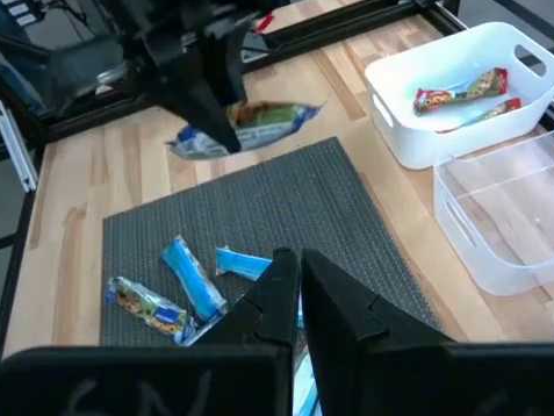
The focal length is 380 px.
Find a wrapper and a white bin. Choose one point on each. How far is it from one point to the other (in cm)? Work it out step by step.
Wrapper: pixel (484, 86), depth: about 49.3 cm
White bin: pixel (446, 62), depth: about 50.3 cm
Offset across the image: about 5.8 cm
Depth offset = 50.3 - 49.3 = 1.0 cm
Straight-line distance = sqrt(offset across the image^2 + depth offset^2) = sqrt(5.8^2 + 1.0^2) = 5.9 cm
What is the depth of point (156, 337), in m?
0.419
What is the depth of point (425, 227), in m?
0.426
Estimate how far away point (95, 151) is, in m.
0.648
